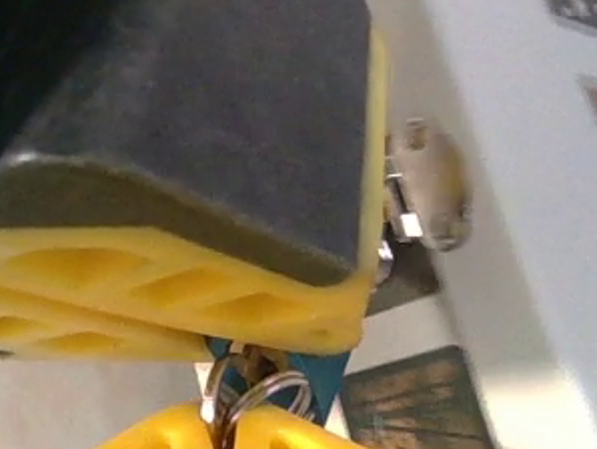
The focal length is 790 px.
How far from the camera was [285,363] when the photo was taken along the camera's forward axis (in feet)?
0.343

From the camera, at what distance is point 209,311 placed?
7.7 cm

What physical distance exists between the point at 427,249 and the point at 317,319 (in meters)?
0.047

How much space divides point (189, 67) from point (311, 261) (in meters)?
0.020

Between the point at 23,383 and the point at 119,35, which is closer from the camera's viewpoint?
the point at 119,35

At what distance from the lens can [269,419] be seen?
3.46 inches

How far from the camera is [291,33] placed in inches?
2.88

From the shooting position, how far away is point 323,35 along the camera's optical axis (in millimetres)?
78

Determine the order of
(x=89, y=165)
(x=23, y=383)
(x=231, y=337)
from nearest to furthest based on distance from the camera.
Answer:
(x=89, y=165)
(x=231, y=337)
(x=23, y=383)

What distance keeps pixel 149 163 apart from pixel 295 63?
0.025 metres

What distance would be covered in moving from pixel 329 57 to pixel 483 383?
0.218 feet

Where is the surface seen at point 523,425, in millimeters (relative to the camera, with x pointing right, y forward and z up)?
(34, 126, -30)

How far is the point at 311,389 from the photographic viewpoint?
108mm

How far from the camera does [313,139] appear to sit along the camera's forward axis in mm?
72

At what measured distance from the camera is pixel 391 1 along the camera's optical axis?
139 millimetres

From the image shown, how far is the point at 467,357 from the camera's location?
4.94 inches

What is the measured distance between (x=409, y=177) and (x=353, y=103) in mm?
48

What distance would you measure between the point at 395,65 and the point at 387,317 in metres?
0.043

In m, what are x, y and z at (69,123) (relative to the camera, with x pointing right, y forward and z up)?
(-0.014, 0.048, 0.006)

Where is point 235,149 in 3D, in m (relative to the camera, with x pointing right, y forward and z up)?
(-0.005, 0.061, 0.006)

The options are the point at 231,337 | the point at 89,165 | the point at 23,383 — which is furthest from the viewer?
the point at 23,383

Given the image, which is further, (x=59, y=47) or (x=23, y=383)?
(x=23, y=383)
